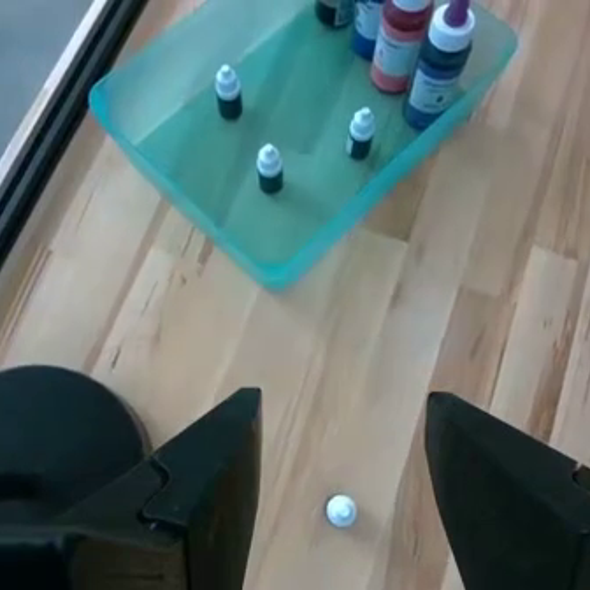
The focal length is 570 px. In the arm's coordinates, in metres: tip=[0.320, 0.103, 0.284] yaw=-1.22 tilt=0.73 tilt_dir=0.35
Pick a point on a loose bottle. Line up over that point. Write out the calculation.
Loose bottle: pixel (341, 511)
Spot straight below the gripper: (322, 511)
Gap right in the picture ≈ 0.010 m
Gap up in the picture ≈ -0.002 m
Picture right, in the arm's axes = (cos(yaw), sin(yaw)) = (cos(-1.22), sin(-1.22)) = (0.344, -0.939)
Picture up, in the arm's axes = (-sin(yaw), cos(yaw)) = (0.939, 0.344)
Move = gap right * picture right + gap up * picture up = 0.010 * (0.344, -0.939) + (-0.002) * (0.939, 0.344) = (0.002, -0.010) m
Goal = tip + move = (0.320, 0.103) + (0.002, -0.010) = (0.322, 0.093) m
Distance to move = sqrt(0.002^2 + (-0.010)^2) = 0.010 m
Lined up before the move (within 0.02 m)? 0.010 < 0.02, so yes
